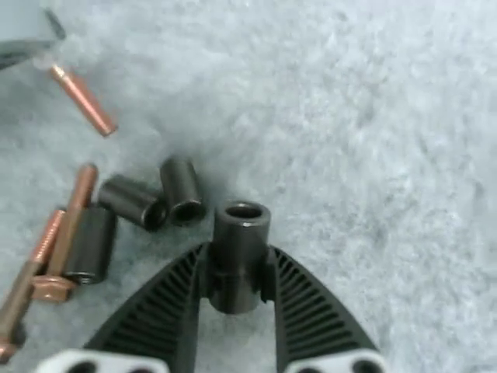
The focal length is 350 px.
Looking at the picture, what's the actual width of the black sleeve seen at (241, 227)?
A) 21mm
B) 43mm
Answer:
A
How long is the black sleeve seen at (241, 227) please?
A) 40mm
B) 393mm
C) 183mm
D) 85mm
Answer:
A
